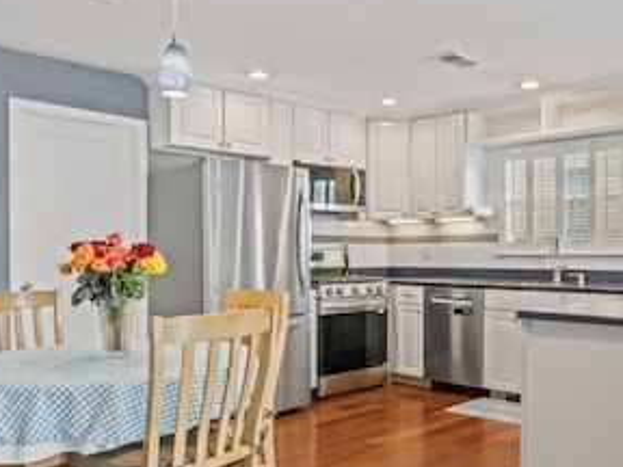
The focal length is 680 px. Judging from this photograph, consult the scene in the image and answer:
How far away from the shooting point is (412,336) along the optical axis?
5.60 meters

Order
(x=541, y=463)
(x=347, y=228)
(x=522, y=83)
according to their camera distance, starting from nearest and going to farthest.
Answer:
1. (x=541, y=463)
2. (x=522, y=83)
3. (x=347, y=228)

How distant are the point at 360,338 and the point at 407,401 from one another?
664mm

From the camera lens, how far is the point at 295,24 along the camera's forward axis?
3719 millimetres

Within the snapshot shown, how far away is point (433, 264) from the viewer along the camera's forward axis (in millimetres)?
6181

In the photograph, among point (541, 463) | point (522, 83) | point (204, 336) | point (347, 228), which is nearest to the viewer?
point (204, 336)

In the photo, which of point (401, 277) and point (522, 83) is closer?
point (522, 83)

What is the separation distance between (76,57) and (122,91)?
0.40 metres

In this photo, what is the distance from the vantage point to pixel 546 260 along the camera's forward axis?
534 cm

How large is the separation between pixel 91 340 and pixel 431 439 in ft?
7.65

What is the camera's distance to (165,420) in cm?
230

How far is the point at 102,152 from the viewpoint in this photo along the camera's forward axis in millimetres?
4830

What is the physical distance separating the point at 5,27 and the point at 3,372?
7.63ft

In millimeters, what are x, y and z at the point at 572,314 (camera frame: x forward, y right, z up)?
(2511, 1008, -314)

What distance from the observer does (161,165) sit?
5.09 m

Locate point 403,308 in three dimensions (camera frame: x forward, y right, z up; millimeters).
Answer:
(5666, 785, -629)

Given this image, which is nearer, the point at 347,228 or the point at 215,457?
the point at 215,457

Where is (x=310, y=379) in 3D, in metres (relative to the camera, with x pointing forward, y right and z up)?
(5.09, 0.01, -1.09)

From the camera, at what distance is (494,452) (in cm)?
374

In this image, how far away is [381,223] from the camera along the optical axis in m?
6.57

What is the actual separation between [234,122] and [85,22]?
143 centimetres

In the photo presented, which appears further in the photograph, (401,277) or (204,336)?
(401,277)

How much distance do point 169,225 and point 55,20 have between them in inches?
61.5
